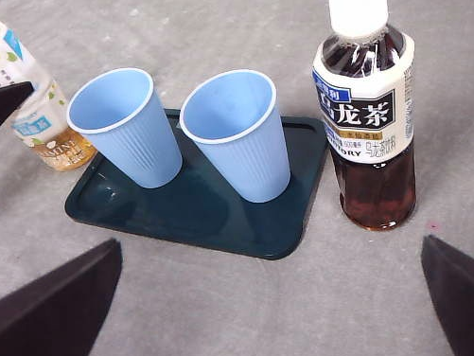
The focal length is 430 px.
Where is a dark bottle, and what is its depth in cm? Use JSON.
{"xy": [361, 71], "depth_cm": 24.0}
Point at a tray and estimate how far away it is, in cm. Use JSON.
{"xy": [195, 210], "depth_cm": 42.2}
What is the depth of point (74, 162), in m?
0.498
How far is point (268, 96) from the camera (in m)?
0.358
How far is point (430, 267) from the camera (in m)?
0.115
